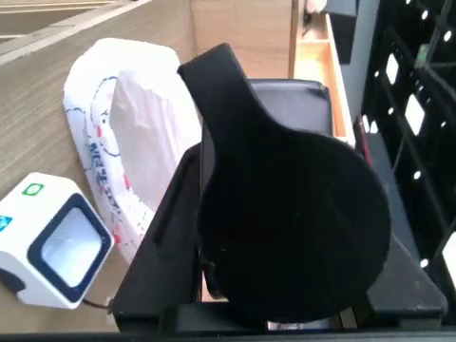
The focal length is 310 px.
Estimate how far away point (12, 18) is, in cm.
82.9
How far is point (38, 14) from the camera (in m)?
0.814
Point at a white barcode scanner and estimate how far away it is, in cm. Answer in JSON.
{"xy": [41, 240], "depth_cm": 28.4}
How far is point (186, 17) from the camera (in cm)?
74.1
